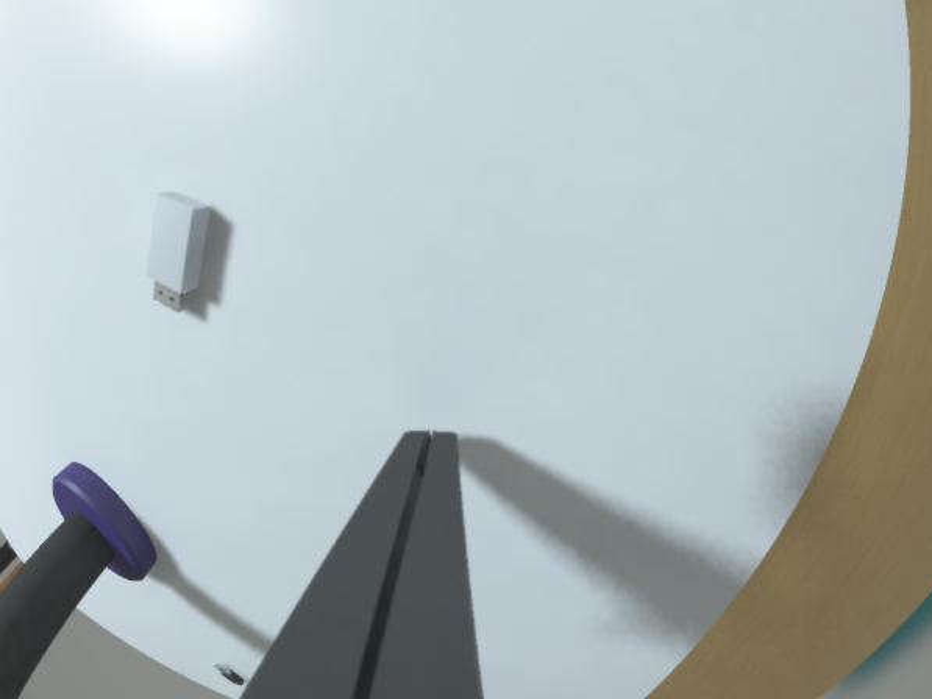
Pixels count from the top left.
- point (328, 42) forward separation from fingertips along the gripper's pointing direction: 2 cm.
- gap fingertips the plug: 10 cm.
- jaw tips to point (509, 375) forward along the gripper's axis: 1 cm.
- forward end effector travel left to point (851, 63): 2 cm.
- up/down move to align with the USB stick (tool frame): Down by 31 cm.
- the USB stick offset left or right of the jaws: Left by 23 cm.
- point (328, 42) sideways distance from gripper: Left by 3 cm.
